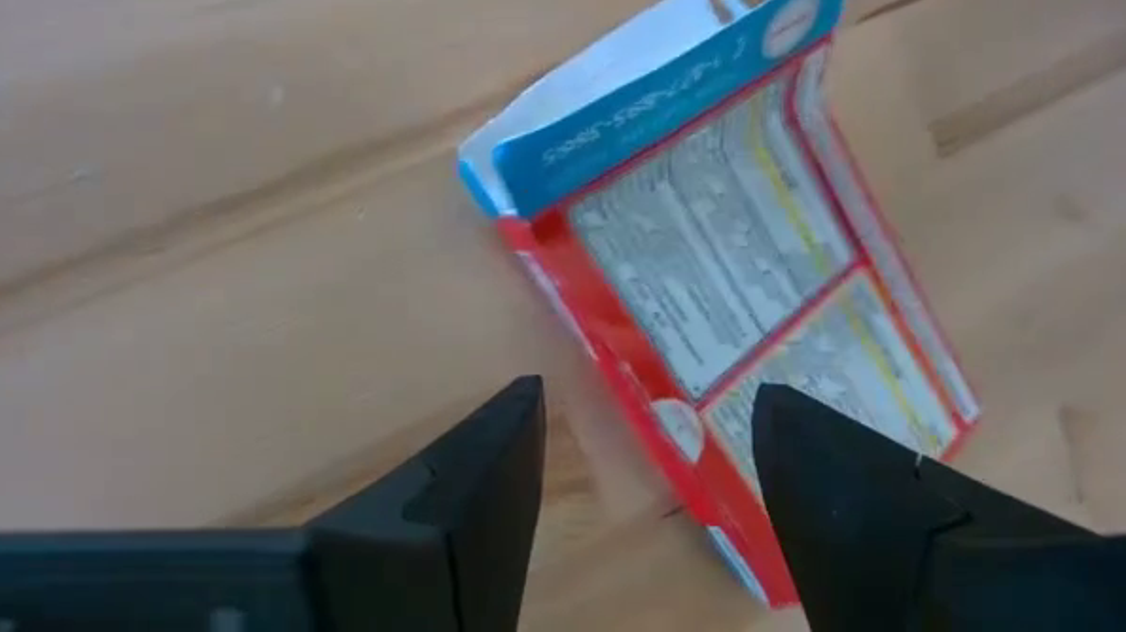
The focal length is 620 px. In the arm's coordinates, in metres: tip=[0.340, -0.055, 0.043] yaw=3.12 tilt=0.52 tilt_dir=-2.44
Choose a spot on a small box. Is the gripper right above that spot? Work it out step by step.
Small box: pixel (729, 320)
Spot straight below the gripper: (568, 375)
Offset right in the picture ~ 0.038 m
Offset up in the picture ~ 0.013 m
Picture right, in the arm's axes = (cos(yaw), sin(yaw)) = (cos(3.12), sin(3.12)) = (-1.000, 0.022)
Picture up, in the arm's axes = (-sin(yaw), cos(yaw)) = (-0.022, -1.000)
Move = offset right * picture right + offset up * picture up = 0.038 * (-1.000, 0.022) + 0.013 * (-0.022, -1.000) = (-0.038, -0.012) m
Target = tip + move = (0.340, -0.055) + (-0.038, -0.012) = (0.302, -0.067) m
Distance to move = sqrt((-0.038)**2 + (-0.012)**2) = 0.040 m
Lined up (within 0.02 m)? 0.040 >= 0.02, so no
